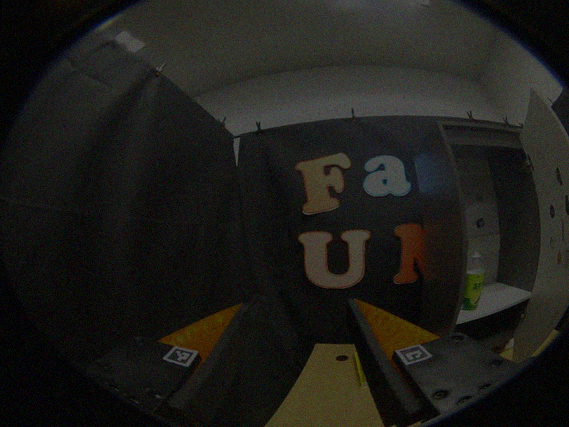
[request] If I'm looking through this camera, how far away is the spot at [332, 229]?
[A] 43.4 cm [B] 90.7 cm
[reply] B
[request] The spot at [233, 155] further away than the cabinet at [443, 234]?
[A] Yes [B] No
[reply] A
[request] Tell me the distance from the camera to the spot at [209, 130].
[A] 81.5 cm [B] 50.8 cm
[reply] A
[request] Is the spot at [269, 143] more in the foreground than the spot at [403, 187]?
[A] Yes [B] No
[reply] B
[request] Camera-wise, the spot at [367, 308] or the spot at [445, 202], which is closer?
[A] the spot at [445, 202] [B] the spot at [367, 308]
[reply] B
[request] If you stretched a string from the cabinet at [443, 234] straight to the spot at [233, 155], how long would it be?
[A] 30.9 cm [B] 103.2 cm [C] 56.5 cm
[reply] B
